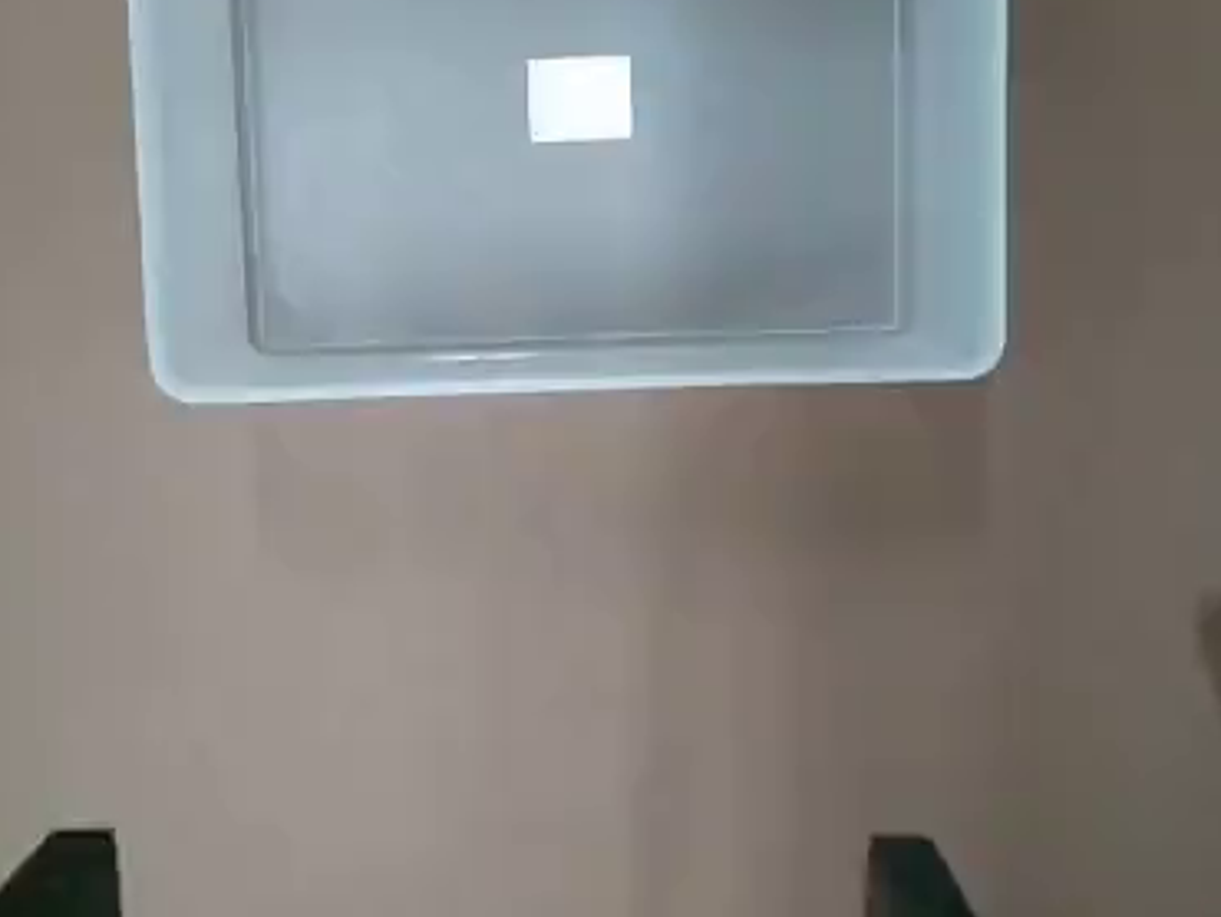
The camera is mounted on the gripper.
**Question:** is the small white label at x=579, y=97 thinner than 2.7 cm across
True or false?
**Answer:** false

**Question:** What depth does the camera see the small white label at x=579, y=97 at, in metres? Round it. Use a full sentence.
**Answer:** Seen from the camera, the small white label at x=579, y=97 lies at a depth of 0.57 m.

